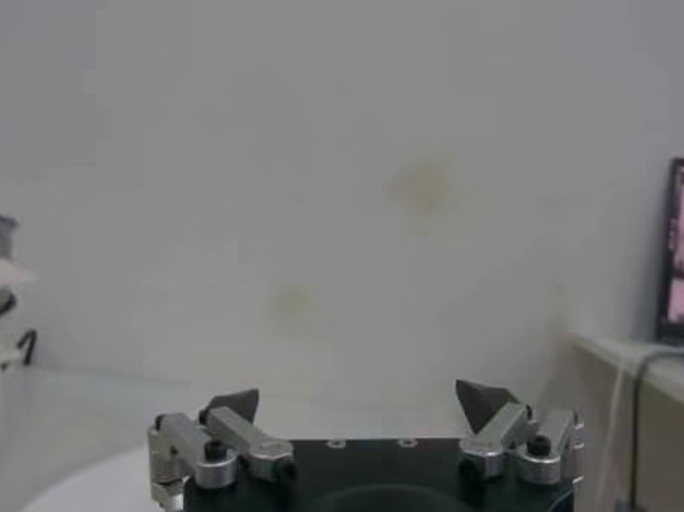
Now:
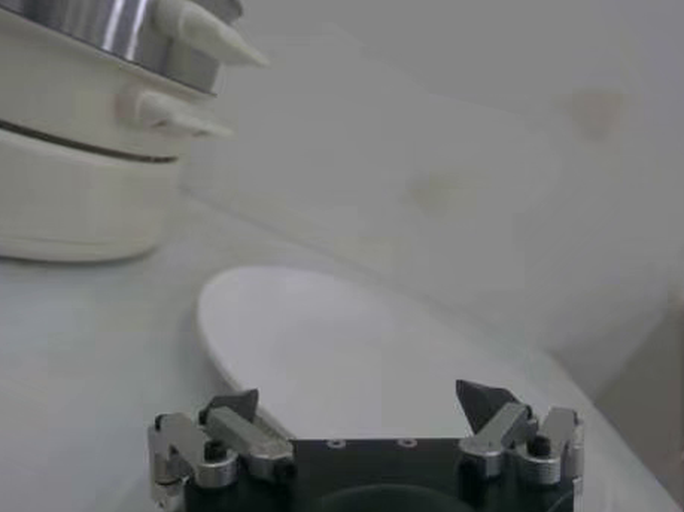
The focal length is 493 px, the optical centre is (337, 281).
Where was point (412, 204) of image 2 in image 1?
[281, 321]
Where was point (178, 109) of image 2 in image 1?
out of view
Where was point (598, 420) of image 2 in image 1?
hidden
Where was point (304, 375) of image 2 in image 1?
out of view
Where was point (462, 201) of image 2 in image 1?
[328, 305]
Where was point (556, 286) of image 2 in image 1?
[444, 359]
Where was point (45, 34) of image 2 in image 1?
out of view
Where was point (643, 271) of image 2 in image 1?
[519, 322]
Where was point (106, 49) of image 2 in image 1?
out of view
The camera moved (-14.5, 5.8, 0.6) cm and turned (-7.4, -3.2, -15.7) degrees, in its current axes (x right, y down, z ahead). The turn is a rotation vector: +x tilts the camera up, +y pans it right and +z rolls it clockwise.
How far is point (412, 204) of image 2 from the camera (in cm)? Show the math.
Match in image 1: (281, 321)
Lens distortion: small
Without the rotation = (281, 321) rotated by (7.4, 3.2, 15.7) degrees = (308, 245)
Shift in x = 308 − 412 = -104 px
Pixels from centre = 308 − 337 = -29 px
Depth = (focal length × move right − pixels from centre × move ahead) ÷ shift = (493 × (-14.5) − (-29) × 0.6) ÷ (-104) = (-7148.5 − (-17.4)) ÷ (-104) = -7131.1 ÷ (-104) = 68.6 cm
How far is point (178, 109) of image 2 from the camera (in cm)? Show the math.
Match in image 1: out of view, so can't triangulate
Depth by eye ≈ 32.6 cm
